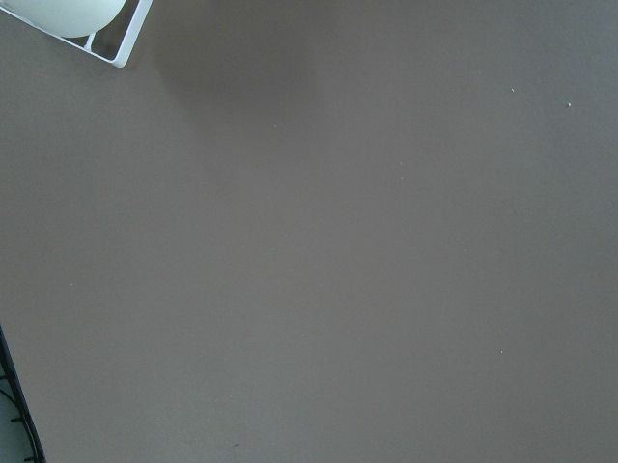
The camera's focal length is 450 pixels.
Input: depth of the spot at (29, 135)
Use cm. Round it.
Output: 36 centimetres.
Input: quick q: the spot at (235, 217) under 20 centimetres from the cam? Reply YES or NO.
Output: NO.
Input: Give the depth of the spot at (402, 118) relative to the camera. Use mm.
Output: 335 millimetres.
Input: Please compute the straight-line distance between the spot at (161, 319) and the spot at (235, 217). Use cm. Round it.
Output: 10 centimetres.
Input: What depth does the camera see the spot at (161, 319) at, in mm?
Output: 361 millimetres.
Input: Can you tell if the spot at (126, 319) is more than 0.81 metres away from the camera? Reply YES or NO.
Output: NO.
